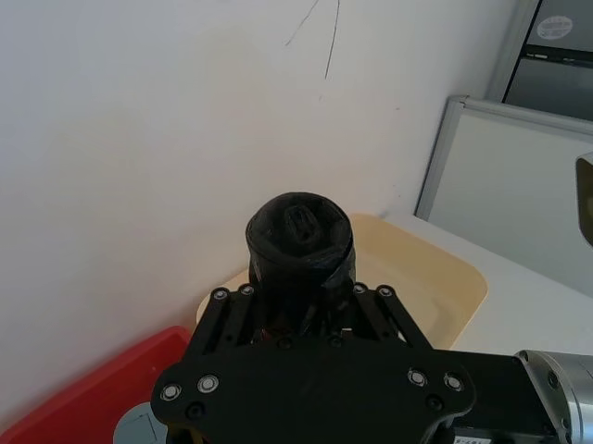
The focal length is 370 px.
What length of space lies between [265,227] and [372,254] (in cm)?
50.5

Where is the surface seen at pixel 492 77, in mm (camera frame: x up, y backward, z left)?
(407, -1056, -567)

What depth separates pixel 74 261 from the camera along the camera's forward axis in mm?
329

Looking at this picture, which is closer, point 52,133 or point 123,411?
point 52,133

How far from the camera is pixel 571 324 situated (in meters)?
0.554

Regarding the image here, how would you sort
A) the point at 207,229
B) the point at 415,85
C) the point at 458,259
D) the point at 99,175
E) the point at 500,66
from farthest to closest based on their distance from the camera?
the point at 500,66 → the point at 415,85 → the point at 458,259 → the point at 207,229 → the point at 99,175

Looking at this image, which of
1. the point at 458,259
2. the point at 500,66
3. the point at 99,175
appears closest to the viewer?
the point at 99,175

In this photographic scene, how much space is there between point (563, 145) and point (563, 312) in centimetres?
36.0

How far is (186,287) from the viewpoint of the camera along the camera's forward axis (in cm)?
44.7

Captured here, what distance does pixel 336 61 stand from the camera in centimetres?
48.5

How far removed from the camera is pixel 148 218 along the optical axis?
0.372 metres

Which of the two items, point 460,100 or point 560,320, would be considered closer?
point 560,320

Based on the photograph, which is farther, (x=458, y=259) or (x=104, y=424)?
(x=458, y=259)

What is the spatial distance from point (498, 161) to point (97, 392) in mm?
858

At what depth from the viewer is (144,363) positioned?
397mm

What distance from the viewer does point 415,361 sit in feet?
0.376

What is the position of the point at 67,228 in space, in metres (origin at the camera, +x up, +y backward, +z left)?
(-0.010, -0.314, 0.200)

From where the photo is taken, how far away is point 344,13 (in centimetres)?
45.4

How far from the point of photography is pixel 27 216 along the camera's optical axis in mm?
288

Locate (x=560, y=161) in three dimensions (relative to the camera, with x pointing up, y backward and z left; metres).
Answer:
(0.115, -0.752, -0.545)

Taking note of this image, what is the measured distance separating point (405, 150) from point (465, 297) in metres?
0.377

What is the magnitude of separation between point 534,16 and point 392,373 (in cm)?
119.2

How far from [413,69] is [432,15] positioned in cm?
9.3
